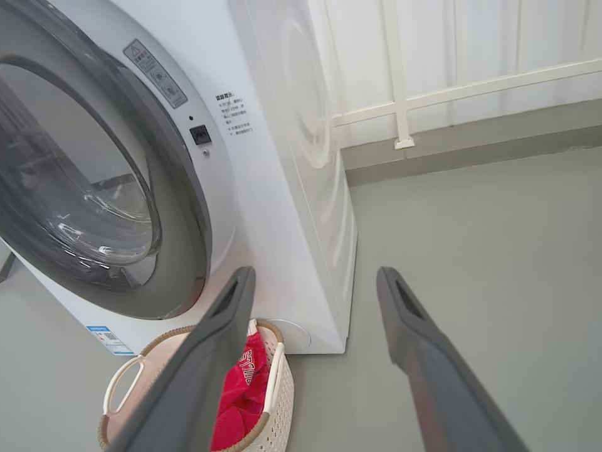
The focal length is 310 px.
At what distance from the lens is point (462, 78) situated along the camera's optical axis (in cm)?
108.9

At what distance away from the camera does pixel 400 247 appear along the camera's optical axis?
810 millimetres

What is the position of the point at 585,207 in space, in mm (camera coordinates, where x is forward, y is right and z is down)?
(725, 698, -45)

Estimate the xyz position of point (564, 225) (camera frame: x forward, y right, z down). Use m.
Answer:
(0.702, 0.622, -0.002)

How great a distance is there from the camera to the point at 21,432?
661 millimetres

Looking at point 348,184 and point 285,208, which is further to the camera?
point 348,184

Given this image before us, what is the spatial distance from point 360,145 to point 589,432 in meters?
1.09

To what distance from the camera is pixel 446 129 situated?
1222 millimetres

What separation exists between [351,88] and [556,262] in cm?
87.1

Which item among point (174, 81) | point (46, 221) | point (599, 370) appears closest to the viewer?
point (174, 81)

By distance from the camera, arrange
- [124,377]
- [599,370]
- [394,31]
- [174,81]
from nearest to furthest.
[174,81], [599,370], [124,377], [394,31]

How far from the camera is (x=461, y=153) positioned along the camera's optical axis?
1.05 metres

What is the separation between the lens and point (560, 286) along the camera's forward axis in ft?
1.88

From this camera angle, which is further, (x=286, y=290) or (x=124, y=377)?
(x=124, y=377)

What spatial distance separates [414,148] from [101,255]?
1041 millimetres

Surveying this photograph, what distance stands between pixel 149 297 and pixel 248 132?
1.089 ft

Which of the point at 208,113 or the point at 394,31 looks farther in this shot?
the point at 394,31

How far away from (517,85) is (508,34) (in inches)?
6.69

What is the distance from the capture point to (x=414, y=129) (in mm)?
1266

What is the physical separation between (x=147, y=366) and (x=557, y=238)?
0.89m

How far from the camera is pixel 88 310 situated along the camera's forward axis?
2.150 feet

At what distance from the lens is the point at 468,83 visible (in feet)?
3.58

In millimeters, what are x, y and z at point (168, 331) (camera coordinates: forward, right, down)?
(634, -273, 216)
